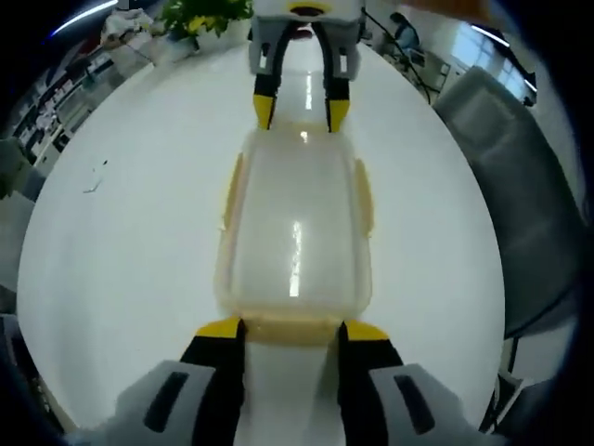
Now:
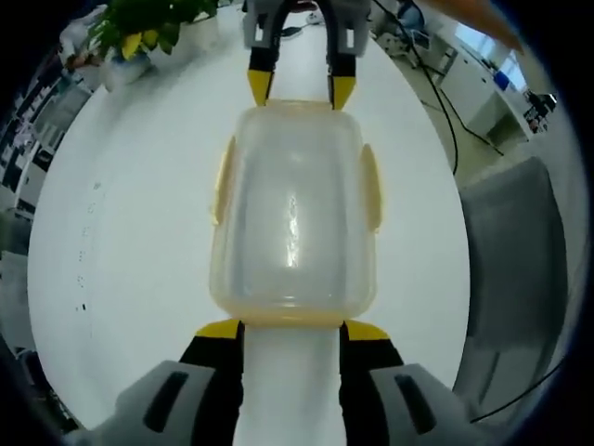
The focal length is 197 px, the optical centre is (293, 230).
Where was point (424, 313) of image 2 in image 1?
[419, 139]
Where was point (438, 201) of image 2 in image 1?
[409, 99]
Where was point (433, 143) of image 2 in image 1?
[404, 82]
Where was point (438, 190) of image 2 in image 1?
[409, 96]
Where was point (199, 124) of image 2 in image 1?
[246, 65]
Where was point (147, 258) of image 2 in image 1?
[199, 106]
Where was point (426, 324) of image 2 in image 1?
[425, 147]
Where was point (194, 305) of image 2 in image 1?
[233, 115]
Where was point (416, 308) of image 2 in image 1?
[409, 133]
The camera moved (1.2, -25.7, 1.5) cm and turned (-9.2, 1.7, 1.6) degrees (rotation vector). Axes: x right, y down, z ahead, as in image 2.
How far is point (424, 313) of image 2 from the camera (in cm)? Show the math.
In image 1: (419, 139)
Lens distortion: too large to triangulate
Estimated depth ≈ 17.4 cm
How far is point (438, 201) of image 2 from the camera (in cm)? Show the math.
In image 1: (409, 99)
Lens distortion: too large to triangulate
Estimated depth ≈ 21.0 cm
